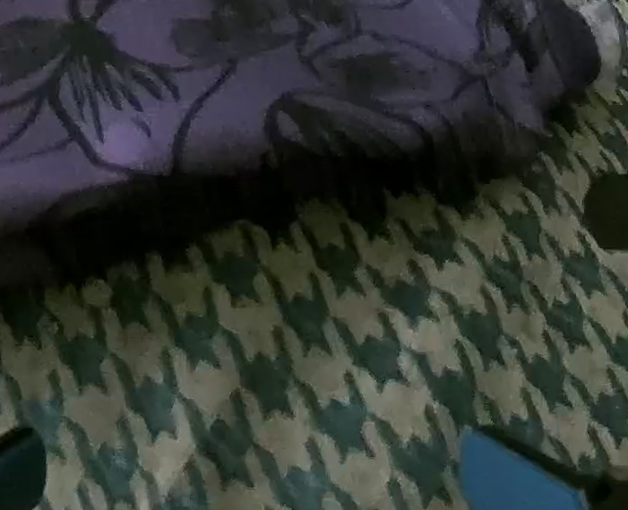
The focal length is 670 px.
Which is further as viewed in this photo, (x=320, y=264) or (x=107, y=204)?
(x=320, y=264)

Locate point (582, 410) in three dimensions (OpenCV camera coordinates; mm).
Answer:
(82, 46, 187)

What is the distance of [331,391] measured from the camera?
183mm

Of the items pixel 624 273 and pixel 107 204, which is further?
pixel 624 273

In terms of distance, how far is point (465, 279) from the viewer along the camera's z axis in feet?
0.665

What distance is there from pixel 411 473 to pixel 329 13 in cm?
14.9

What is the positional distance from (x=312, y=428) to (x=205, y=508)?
0.036 metres

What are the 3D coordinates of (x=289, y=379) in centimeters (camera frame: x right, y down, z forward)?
(-0.7, 3.4, 18.3)

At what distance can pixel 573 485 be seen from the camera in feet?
0.327

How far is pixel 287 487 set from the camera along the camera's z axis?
16.7cm

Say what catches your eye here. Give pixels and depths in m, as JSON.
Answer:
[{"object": "purple floral garment", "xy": [105, 20], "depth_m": 0.192}]

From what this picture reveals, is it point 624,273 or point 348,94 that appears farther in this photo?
point 624,273

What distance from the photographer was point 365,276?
206 mm

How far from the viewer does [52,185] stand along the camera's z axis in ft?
0.518

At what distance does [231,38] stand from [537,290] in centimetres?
12.4

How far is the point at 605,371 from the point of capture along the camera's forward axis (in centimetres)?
19.5

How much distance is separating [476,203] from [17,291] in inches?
5.97

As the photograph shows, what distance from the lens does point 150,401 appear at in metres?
0.176
